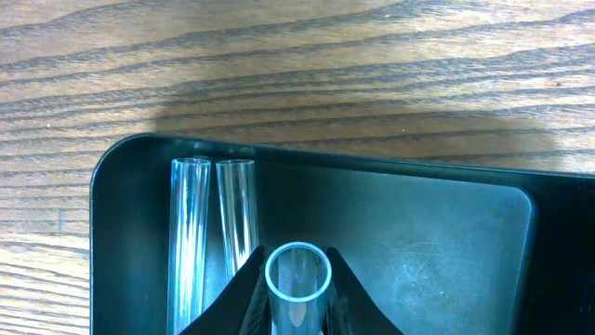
The black tray at (463,240) would fall on which page of a book spread, right or left, if the image is printed as-is?
[A] left [B] right
B
If the gripper pulled the test tube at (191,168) sideways toward itself, which way would the test tube slide, left or right, from the camera's view?
[A] left [B] right
B
Would the test tube get closer to the centre if the camera's view shifted right?
[A] no [B] yes
A
